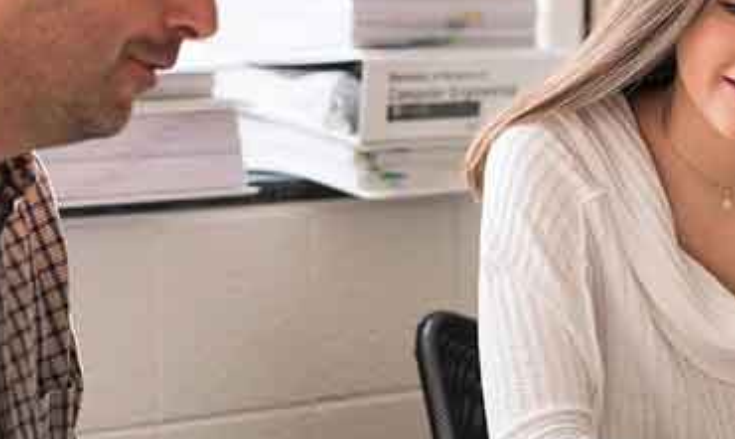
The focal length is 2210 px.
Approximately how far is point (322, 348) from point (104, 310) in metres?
0.36

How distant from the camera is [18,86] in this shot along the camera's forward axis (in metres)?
1.51

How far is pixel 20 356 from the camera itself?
5.62 feet

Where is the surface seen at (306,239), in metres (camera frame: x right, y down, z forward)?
(-0.08, 0.03, 2.88)

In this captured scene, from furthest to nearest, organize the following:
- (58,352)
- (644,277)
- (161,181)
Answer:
(161,181), (644,277), (58,352)

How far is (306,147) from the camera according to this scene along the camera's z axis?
9.50 feet

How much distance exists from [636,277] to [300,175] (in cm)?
72

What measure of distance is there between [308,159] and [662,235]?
2.32ft

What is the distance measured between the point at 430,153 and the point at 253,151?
0.77 feet

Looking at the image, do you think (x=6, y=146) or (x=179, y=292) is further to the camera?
(x=179, y=292)

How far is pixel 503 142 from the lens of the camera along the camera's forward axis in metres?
2.35

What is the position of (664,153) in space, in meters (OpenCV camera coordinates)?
(0.33, -0.07, 2.43)

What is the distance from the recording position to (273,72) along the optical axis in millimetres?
2919

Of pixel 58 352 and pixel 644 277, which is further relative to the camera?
pixel 644 277

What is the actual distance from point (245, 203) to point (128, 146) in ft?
0.71

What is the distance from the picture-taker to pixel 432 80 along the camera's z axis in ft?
9.55

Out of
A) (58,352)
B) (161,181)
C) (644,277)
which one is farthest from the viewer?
(161,181)

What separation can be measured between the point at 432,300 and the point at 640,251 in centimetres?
75

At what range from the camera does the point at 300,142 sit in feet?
9.52

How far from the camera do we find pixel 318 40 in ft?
9.47

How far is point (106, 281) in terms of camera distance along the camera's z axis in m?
2.68

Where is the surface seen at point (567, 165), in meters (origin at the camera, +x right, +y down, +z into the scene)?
(0.21, -0.06, 2.32)
